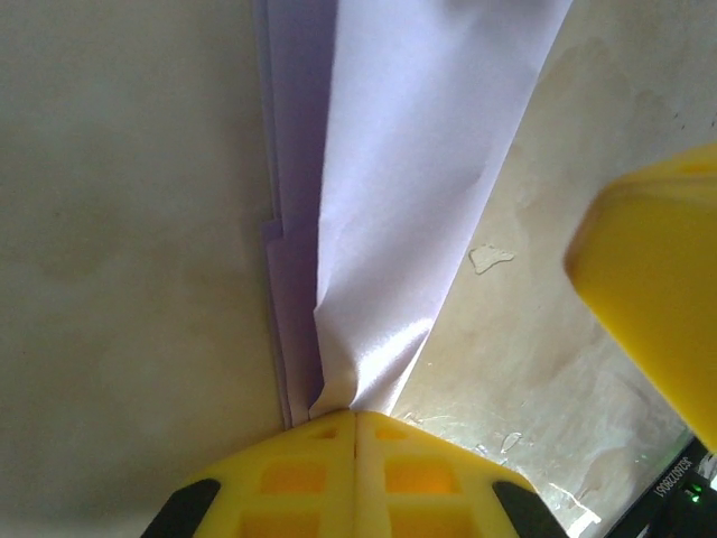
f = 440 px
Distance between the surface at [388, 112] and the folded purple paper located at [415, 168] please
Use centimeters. 1.2
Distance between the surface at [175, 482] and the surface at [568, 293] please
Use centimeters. 11.5
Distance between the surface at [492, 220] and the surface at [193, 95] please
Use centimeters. 6.9
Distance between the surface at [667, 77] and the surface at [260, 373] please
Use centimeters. 13.7
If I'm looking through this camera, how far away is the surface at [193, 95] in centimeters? 5.6
